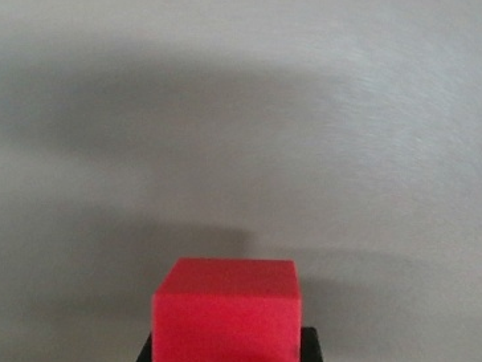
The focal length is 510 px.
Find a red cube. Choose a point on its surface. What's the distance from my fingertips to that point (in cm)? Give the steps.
Where the fingertips would meet: at (232, 356), depth ≈ 16.4 cm
Red cube: at (227, 316), depth ≈ 11.7 cm
Ahead = object depth - fingertip depth = 11.7 - 16.4 = -4.7 cm
Right of the fingertips ≈ 0.2 cm
Down from the fingertips ≈ -2.6 cm
Total distance = √(ahead² + right² + down²) = √((-4.7)² + 0.2² + (-2.6)²) = 5.4 cm
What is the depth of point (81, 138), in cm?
17.9
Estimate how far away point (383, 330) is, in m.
0.192
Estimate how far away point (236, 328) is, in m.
0.117
